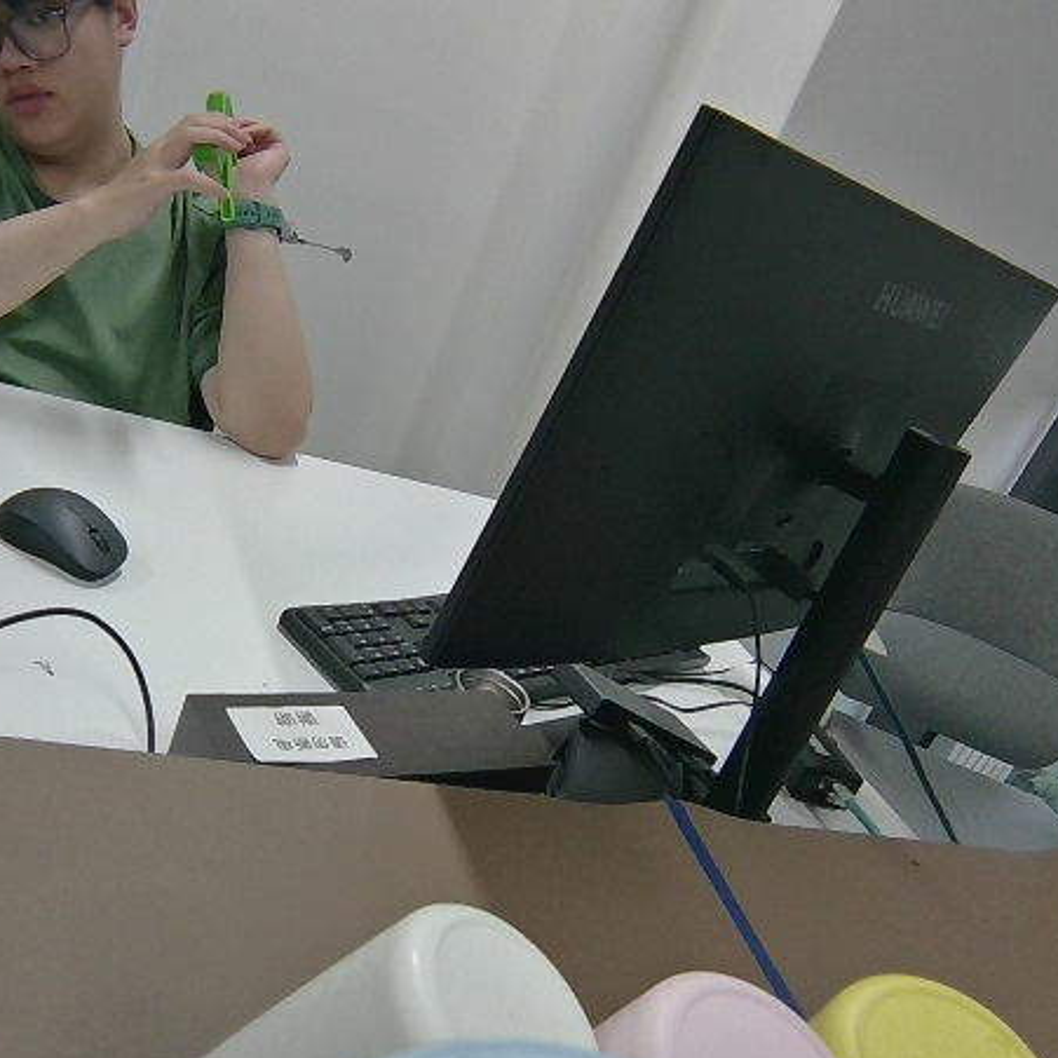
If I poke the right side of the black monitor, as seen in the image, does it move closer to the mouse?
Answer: yes
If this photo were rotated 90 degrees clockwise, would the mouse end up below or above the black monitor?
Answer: above
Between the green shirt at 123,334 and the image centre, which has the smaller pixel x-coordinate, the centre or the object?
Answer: the object
